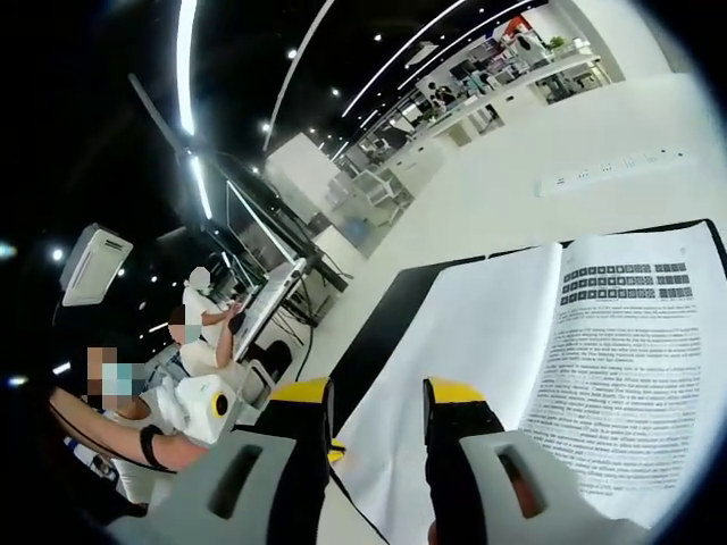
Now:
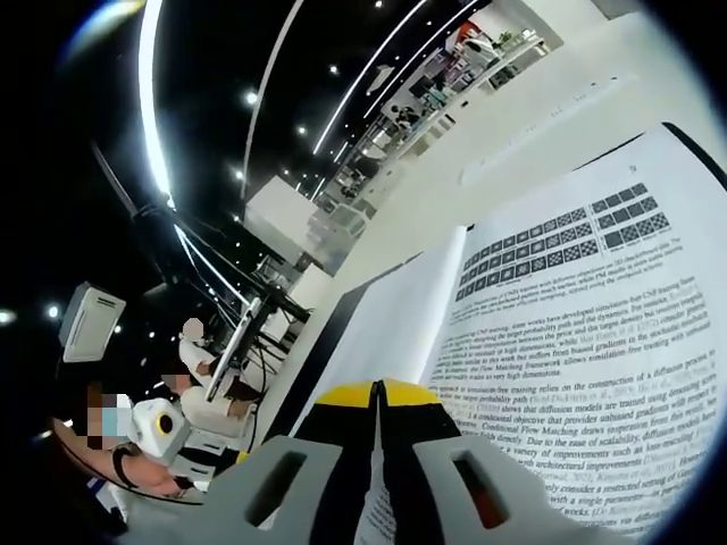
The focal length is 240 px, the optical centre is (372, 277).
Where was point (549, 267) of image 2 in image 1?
[628, 297]
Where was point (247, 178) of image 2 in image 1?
[272, 132]
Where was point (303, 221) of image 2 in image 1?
[324, 182]
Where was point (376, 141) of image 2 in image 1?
[406, 113]
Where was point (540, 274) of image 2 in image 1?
[622, 300]
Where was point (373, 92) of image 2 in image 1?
[411, 66]
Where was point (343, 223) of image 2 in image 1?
[365, 189]
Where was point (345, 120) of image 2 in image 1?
[379, 89]
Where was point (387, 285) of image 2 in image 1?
[473, 273]
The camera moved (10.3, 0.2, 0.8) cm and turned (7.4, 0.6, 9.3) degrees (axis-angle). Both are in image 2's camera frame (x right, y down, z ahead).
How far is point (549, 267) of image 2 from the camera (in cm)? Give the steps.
Same point in image 1: (628, 297)
Lens distortion: too large to triangulate
Estimated depth ≈ 8.8 cm
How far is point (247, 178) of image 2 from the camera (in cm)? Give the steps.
Same point in image 1: (272, 132)
Lens distortion: too large to triangulate
Estimated depth ≈ 375.2 cm
